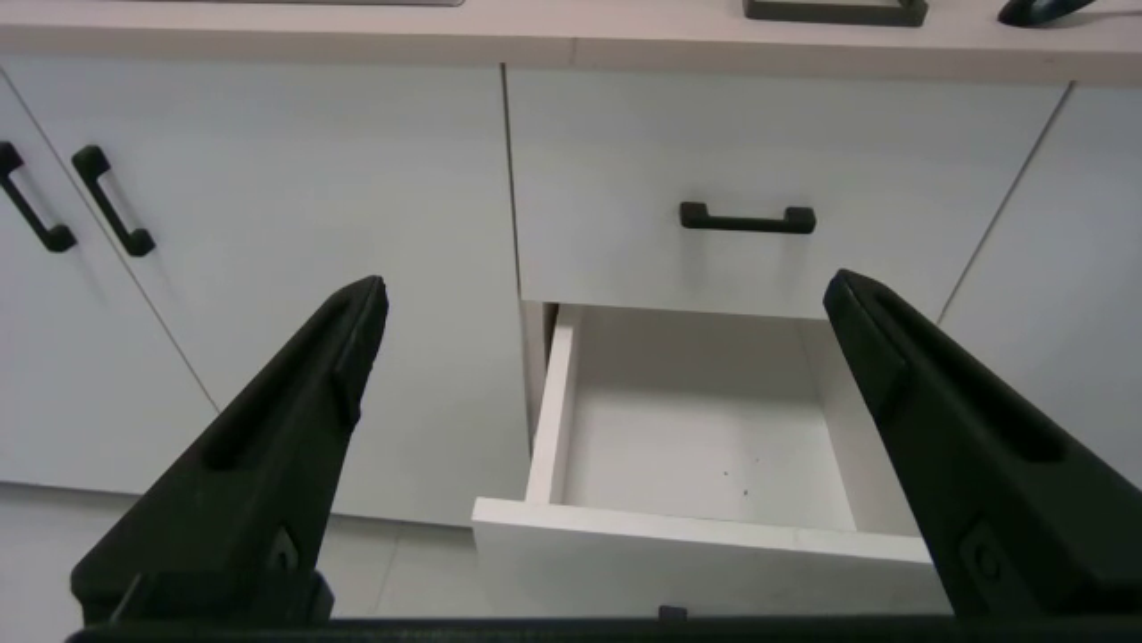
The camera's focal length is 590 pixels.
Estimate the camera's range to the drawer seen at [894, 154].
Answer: 41.6 centimetres
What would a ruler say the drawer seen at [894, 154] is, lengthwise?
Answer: 36.3 centimetres
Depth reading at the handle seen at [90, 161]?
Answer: 47.2 centimetres
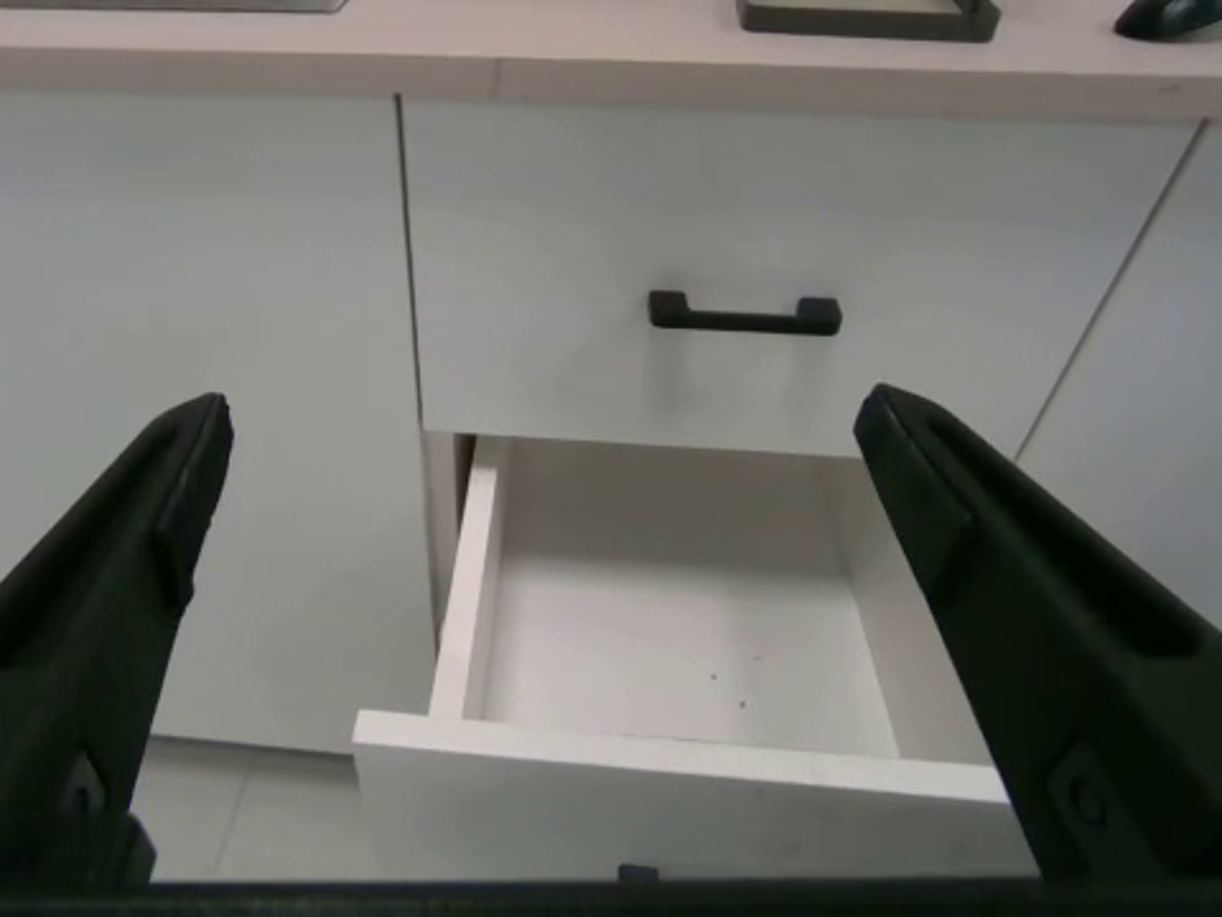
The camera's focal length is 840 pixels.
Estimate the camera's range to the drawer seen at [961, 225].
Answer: 41.9 centimetres
